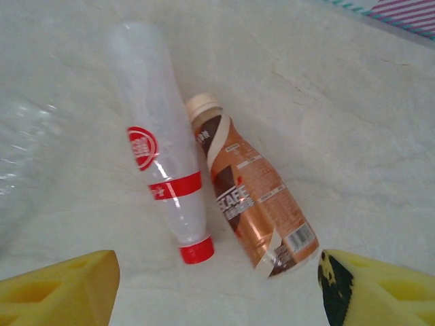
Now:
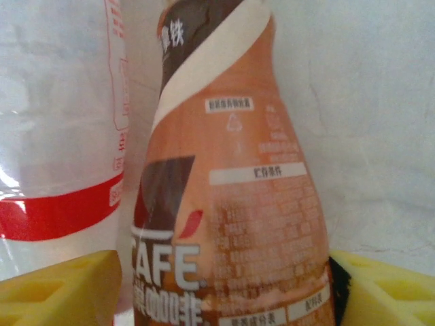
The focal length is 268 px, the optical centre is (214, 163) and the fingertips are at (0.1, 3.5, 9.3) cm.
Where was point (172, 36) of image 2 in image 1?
[204, 135]
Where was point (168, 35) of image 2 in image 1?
[202, 136]
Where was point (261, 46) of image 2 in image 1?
[231, 128]
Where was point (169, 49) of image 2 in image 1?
[205, 139]
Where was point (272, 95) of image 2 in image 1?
[242, 140]
